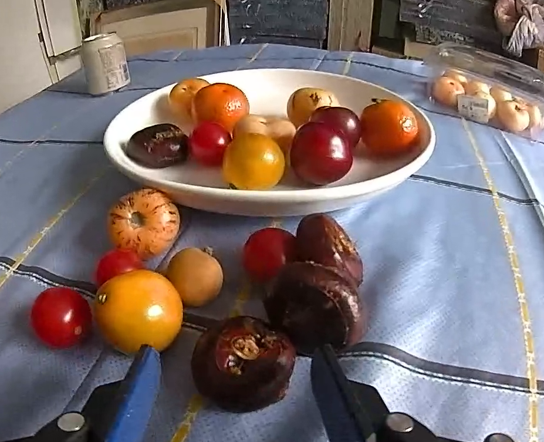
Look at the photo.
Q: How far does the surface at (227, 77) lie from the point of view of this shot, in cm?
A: 36.5
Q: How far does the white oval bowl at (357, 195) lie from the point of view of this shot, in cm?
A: 18.5
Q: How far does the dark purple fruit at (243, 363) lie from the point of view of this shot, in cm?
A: 12.6
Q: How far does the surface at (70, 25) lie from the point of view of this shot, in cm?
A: 128.3
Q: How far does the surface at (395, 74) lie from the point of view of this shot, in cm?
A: 49.1
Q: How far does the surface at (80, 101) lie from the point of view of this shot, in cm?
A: 45.9
